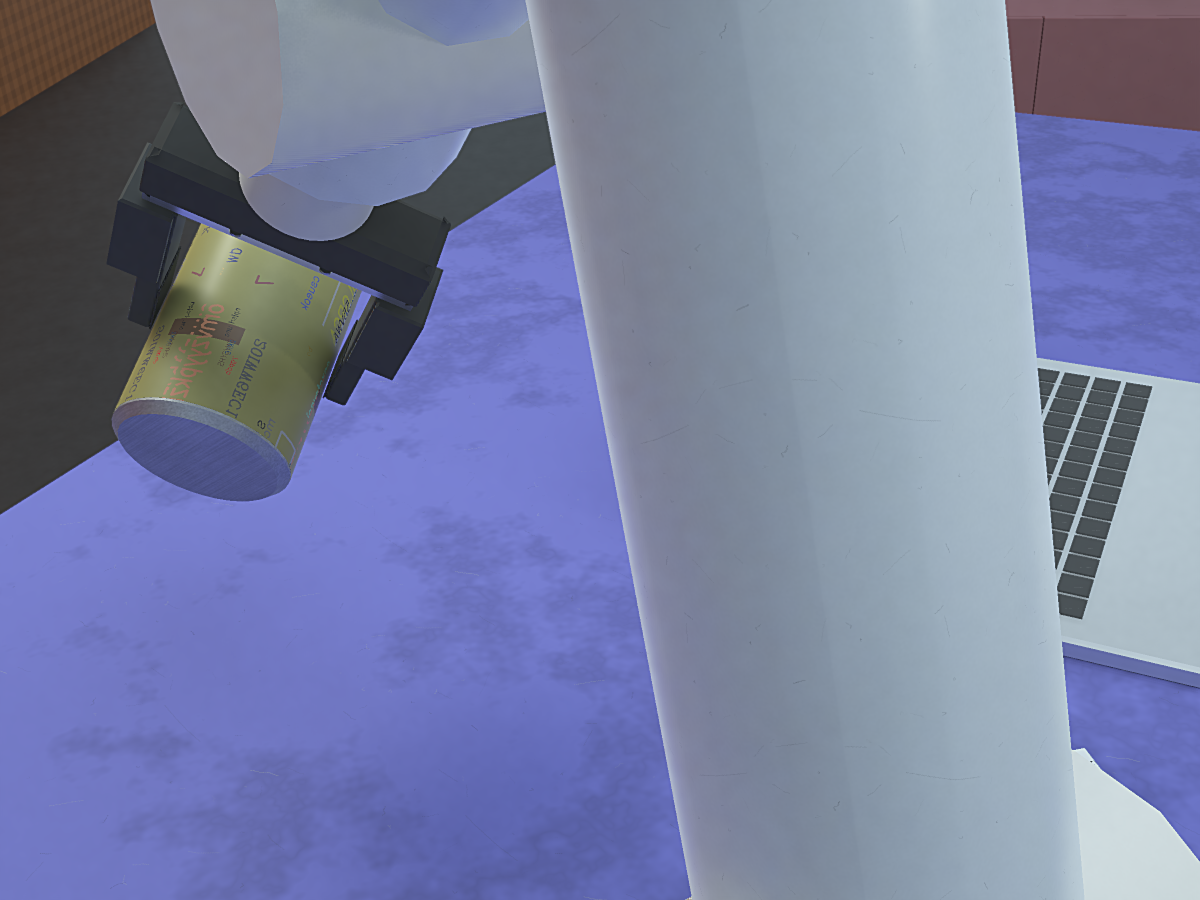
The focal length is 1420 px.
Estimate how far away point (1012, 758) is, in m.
0.256
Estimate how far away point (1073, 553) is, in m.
0.744
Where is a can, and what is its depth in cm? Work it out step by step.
Location: (233, 370)
Endpoints: (148, 337), (317, 408)
Apparent size = √((317 - 148)² + (408 - 337)²) = 183 px
Actual size ≈ 7.2 cm
Depth = focal length · actual size / apparent size = 1420 · 7.2 / 183 = 55.9 cm
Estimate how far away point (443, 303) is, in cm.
108.2
